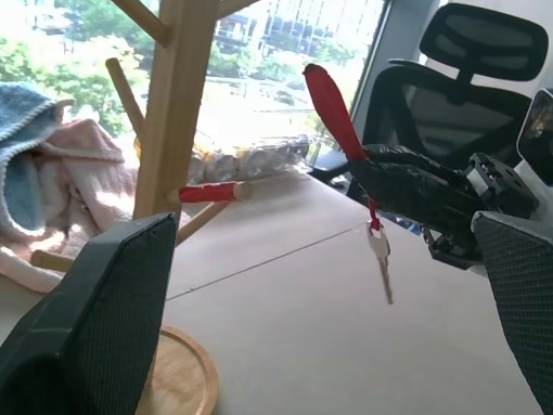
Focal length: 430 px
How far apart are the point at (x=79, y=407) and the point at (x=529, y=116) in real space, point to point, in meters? 0.267 m.
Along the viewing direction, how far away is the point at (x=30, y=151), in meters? 0.479 m.
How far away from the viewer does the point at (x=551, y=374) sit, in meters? 0.070 m.
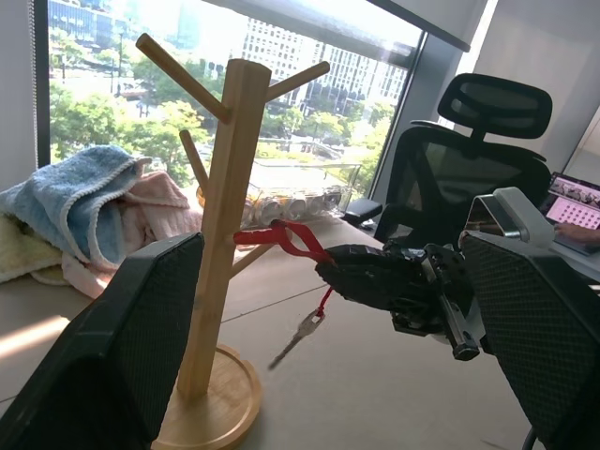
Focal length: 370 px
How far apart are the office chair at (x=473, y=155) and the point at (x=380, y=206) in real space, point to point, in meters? 0.366 m.
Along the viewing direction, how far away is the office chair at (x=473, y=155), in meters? 1.146 m.
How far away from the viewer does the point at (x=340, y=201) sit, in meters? 0.807 m.
